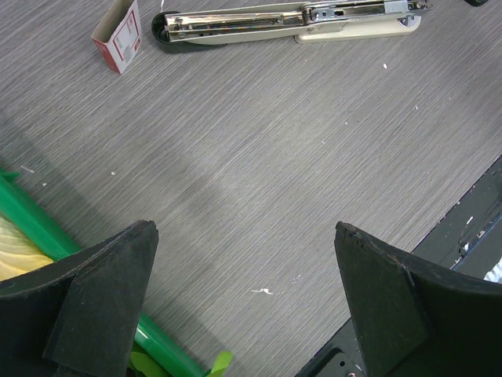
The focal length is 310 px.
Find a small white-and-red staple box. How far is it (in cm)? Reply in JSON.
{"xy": [118, 35], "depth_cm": 21.6}
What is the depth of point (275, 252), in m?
0.322
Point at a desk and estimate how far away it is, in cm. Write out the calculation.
Location: (259, 157)
Edge pixels: (23, 188), (469, 188)
Apparent size = 469 - 23 = 446 px
True size ≈ 48.3 cm
Depth = focal length · true size / apparent size = 310 · 48.3 / 446 = 33.6 cm
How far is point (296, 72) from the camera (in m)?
0.314
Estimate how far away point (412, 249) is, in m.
0.368
